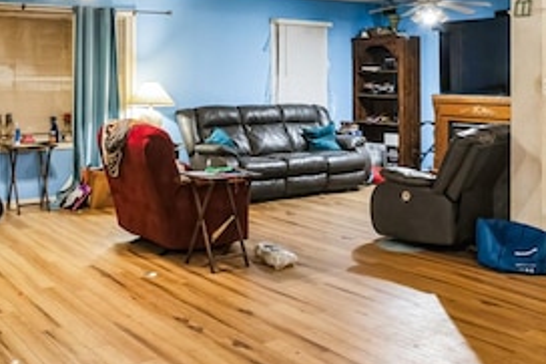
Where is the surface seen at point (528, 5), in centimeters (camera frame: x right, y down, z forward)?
(173, -125, 475)

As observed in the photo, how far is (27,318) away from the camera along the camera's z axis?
348 centimetres

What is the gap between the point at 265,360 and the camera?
126 inches

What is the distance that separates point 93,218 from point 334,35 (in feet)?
15.5

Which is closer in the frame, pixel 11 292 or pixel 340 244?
pixel 11 292

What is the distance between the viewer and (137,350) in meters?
3.20

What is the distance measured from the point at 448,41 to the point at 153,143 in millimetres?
5112

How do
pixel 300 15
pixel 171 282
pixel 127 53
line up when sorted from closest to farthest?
pixel 171 282 → pixel 127 53 → pixel 300 15

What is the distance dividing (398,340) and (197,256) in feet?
5.80

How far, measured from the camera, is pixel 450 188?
5.15 meters

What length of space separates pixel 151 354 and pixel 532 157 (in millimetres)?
3134

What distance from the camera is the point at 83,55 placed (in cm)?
631

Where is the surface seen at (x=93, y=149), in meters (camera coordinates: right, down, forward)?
(-1.91, -0.33, 6.59)

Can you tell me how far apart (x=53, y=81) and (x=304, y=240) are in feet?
10.1

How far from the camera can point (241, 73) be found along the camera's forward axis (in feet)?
26.2

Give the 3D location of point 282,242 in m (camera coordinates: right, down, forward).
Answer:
(0.04, 0.46, 5.36)

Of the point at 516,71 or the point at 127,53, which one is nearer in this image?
the point at 516,71

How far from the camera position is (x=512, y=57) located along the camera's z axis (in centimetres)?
496

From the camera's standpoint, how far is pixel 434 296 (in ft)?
14.0

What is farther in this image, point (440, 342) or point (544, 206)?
point (544, 206)

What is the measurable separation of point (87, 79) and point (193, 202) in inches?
95.4

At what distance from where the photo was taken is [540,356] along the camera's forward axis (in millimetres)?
3484

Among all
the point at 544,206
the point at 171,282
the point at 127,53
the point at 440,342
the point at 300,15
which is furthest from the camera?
the point at 300,15
